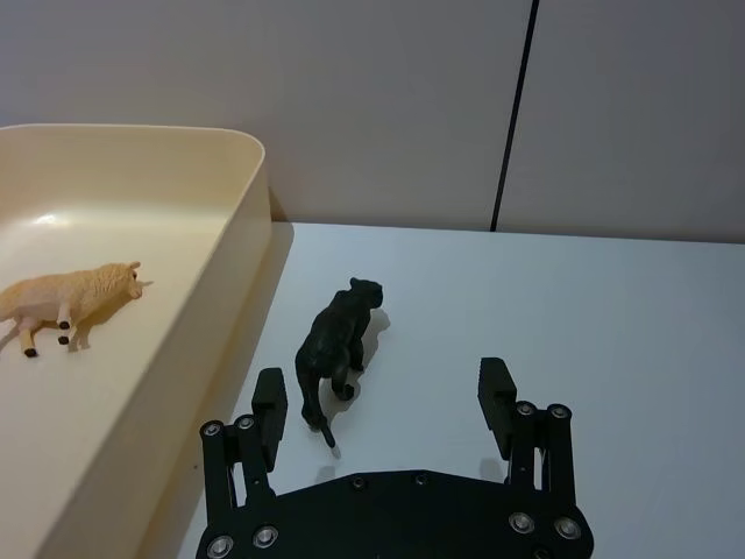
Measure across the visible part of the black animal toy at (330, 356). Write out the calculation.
Physical size: about 9.4 cm
Opposite edges: (308, 425), (357, 278)
Apparent size = sqrt((357 - 308)^2 + (425 - 278)^2) = 155 px
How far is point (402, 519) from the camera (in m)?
0.10
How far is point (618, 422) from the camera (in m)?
0.27
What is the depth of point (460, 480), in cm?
11.4
